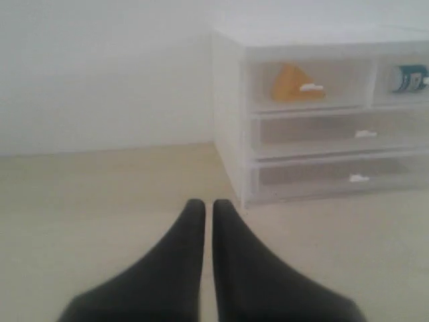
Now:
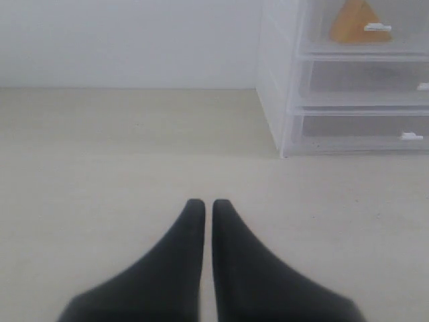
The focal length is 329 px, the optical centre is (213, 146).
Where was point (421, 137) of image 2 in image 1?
[368, 178]
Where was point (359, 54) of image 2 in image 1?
[299, 110]
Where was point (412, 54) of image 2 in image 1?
[345, 107]
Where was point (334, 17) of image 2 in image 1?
[273, 80]
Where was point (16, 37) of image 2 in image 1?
out of view
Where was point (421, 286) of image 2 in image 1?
out of view
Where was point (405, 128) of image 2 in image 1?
[351, 171]
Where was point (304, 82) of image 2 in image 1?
[255, 138]
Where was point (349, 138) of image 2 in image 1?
[303, 184]
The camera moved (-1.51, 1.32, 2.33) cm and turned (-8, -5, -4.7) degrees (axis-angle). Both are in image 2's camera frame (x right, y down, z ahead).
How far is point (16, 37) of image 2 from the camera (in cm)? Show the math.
In image 1: out of view, so can't triangulate
Depth ≈ 59.8 cm
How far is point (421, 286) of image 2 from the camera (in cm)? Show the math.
In image 1: out of view, so can't triangulate
Depth ≈ 29.9 cm
